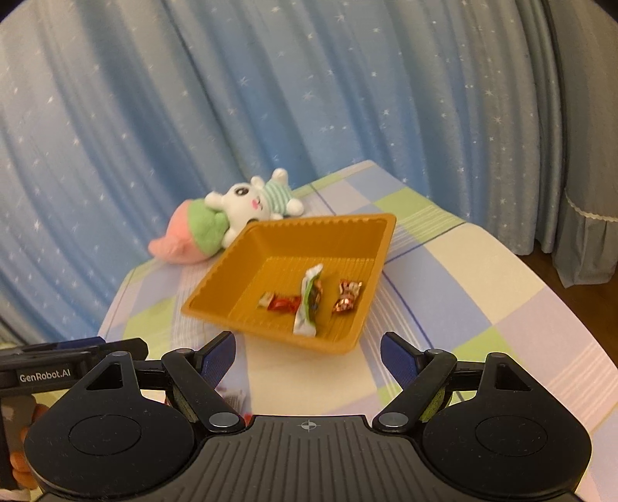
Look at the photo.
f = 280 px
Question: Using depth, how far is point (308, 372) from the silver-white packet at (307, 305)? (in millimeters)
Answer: Estimated: 84 mm.

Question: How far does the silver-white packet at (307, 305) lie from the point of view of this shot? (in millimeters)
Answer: 366 mm from the camera.

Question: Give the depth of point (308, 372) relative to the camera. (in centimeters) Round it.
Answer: The camera is 33 cm from point (308, 372).

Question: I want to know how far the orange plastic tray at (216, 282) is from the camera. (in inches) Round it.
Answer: It's about 18 in away.

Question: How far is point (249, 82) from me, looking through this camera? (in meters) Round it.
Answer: 0.65 m or so.

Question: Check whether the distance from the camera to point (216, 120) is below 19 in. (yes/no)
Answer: no

